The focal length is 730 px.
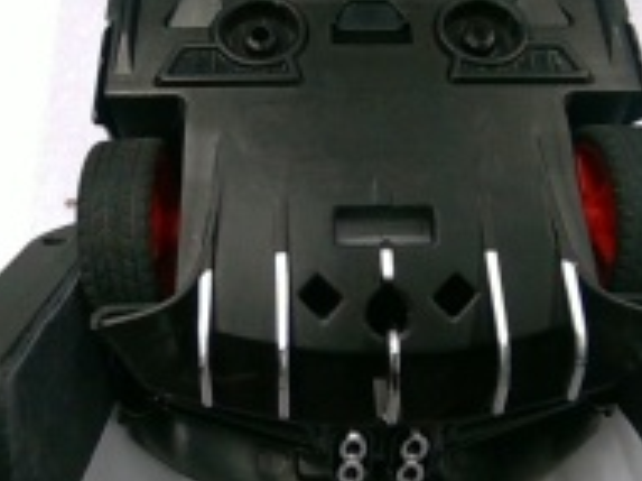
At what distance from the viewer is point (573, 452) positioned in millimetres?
98

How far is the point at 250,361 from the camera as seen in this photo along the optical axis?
0.067m

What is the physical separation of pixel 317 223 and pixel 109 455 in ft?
0.150

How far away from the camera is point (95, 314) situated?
71 millimetres

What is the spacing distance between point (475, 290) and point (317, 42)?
32 mm

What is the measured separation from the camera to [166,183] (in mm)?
78

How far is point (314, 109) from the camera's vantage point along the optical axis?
7.6 centimetres

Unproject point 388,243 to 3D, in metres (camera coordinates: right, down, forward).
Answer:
(0.006, 0.000, 0.070)

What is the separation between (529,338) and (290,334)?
22 mm

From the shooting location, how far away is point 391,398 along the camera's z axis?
68mm

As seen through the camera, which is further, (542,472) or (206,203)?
(542,472)

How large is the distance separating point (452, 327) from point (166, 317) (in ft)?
0.086

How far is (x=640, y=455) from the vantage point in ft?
0.335

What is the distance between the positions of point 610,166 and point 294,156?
33mm

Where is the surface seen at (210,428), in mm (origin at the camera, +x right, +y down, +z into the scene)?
(-13, 21, 82)

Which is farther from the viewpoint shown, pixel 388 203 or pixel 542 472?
pixel 542 472

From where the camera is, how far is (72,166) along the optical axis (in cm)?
11.7

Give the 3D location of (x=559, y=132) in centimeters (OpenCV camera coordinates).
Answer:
(2.4, -1.1, 7.6)

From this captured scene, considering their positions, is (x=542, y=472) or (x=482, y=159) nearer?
(x=482, y=159)

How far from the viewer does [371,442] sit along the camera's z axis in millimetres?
79
